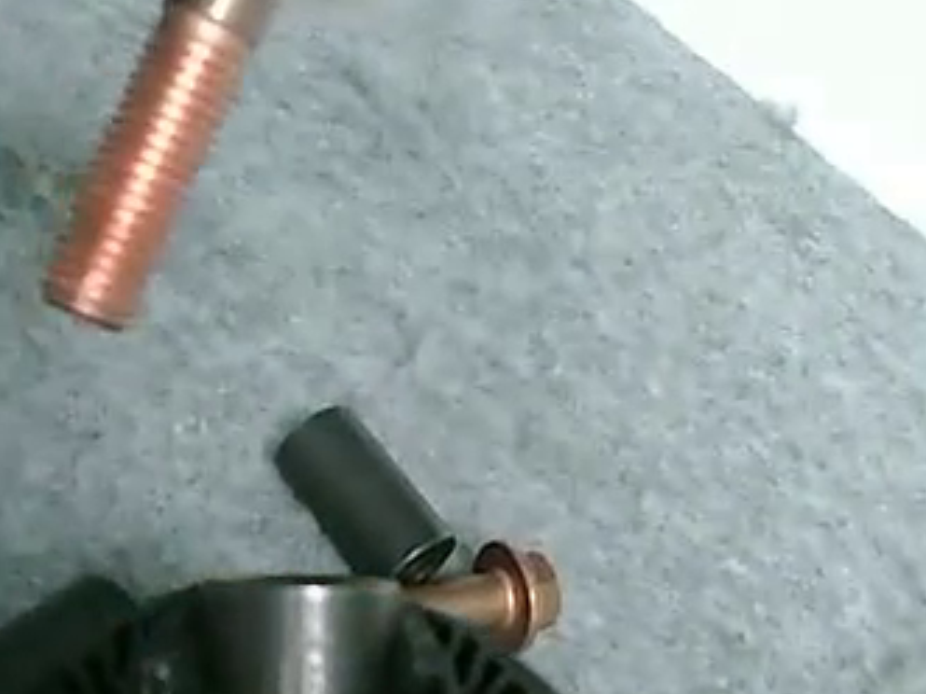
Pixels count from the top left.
How far does the camera sit from the loose black sleeve (millimeters)? Tell me briefly.
Answer:
Somewhere near 227 millimeters.
What's the loose black sleeve's width (millimeters)? Tell me briefly.
Answer:
The loose black sleeve: about 18 millimeters.
Measure longest side of the loose black sleeve. Measure in millimeters. Tell me briefly.
Answer:
36 millimeters, roughly.
